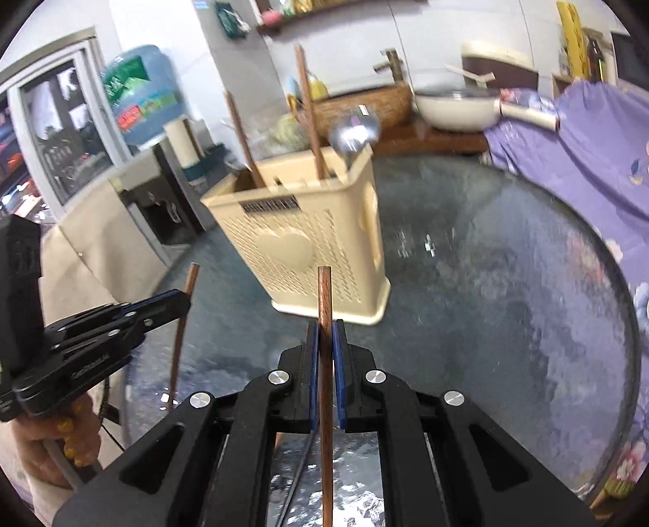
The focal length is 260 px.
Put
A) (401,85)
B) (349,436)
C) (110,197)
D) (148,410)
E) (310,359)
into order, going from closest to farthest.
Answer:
(310,359), (349,436), (148,410), (401,85), (110,197)

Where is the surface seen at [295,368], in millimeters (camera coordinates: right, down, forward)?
(-11, 39, 89)

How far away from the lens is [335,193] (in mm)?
155

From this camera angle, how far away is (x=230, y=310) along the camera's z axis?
1.084 feet

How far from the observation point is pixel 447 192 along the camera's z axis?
15.57 inches

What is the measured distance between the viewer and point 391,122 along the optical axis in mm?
686

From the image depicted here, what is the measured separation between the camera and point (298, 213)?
0.18 metres

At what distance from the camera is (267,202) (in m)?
0.18

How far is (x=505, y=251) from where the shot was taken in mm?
263

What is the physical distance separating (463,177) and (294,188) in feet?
1.32

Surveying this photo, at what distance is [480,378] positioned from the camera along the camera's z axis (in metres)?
0.17

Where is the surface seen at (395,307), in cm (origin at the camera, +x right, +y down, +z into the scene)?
(7.6, 4.7, 26.1)

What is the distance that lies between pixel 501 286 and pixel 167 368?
1.405ft

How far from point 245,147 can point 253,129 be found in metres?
0.71

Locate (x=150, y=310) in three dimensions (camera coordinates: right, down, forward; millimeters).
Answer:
(-113, 31, 136)

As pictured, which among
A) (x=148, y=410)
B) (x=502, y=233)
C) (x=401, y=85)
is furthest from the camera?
(x=401, y=85)

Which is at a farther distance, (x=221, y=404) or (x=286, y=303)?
(x=286, y=303)

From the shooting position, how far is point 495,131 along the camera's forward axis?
0.54 meters

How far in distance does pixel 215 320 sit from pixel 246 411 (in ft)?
0.96

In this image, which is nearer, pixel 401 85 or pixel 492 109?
pixel 492 109

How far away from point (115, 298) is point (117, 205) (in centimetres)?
39.1

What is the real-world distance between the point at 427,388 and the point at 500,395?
0.07m

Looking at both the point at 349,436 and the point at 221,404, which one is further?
the point at 349,436
